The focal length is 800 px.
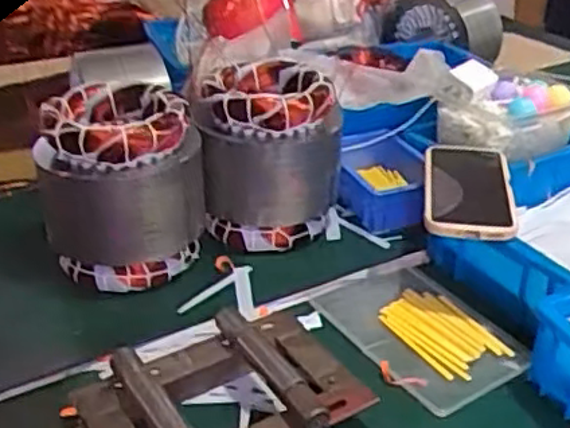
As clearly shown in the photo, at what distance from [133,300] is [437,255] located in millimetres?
316

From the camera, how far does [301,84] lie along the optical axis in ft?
2.710

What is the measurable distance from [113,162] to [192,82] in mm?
253

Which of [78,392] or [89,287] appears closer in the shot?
[78,392]

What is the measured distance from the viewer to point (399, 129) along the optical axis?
0.959 metres

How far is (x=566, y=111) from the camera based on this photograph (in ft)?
2.964

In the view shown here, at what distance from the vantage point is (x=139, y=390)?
0.616 metres

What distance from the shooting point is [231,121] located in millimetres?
790

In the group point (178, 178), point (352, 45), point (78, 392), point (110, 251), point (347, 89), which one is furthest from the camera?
point (352, 45)

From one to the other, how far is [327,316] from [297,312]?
0.028 m

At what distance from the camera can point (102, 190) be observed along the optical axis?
2.371 feet

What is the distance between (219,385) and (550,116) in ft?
1.616

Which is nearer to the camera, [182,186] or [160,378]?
[160,378]

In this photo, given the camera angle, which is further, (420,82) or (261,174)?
(420,82)

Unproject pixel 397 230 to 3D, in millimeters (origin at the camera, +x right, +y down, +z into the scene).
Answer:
(120, 18, 857)

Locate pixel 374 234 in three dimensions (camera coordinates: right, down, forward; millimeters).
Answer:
(96, 22, 861)

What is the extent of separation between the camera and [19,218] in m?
0.853

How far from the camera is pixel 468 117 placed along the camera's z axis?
0.926 m

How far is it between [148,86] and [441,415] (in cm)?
41.4

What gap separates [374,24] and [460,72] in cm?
32.6

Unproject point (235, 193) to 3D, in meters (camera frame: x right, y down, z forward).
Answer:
(-0.050, -0.021, 0.817)

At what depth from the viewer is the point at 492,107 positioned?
90.1 cm

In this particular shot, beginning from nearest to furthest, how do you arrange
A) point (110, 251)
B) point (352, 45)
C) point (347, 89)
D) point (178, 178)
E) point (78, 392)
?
point (78, 392)
point (178, 178)
point (110, 251)
point (347, 89)
point (352, 45)
